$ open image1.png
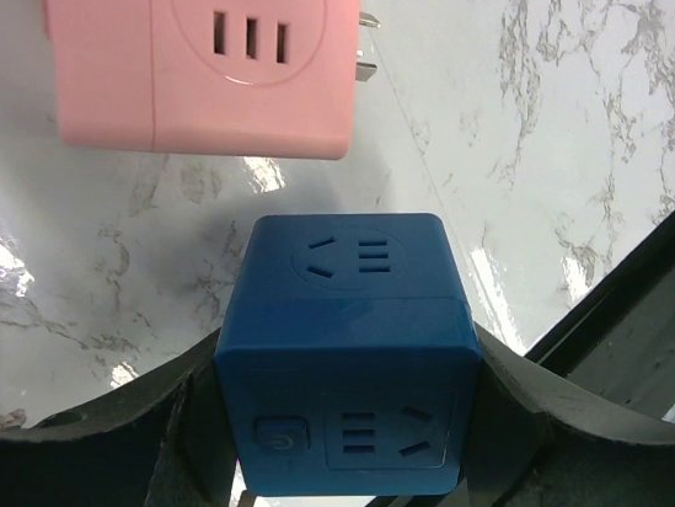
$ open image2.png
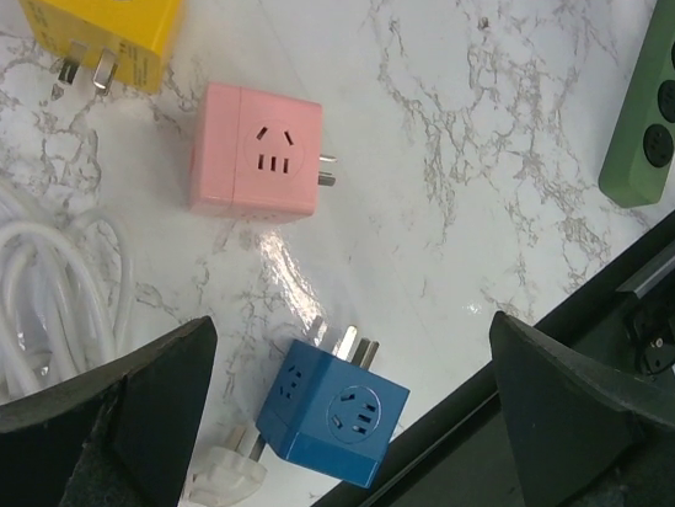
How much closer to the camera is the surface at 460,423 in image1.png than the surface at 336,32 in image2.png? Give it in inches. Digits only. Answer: 8.3
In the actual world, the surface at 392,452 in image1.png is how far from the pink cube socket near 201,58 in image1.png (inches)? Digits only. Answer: 3.8
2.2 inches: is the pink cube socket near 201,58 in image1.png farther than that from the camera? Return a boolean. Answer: true
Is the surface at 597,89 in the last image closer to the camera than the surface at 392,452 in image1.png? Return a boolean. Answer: false
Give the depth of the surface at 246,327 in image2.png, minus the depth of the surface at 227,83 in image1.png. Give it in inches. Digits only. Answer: 7.8
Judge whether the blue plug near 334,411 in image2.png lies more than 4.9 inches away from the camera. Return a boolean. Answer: true
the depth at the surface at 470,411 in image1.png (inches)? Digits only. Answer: 4.7
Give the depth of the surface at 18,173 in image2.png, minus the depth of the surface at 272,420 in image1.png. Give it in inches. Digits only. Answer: 5.7
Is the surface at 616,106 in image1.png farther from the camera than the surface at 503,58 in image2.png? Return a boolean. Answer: false
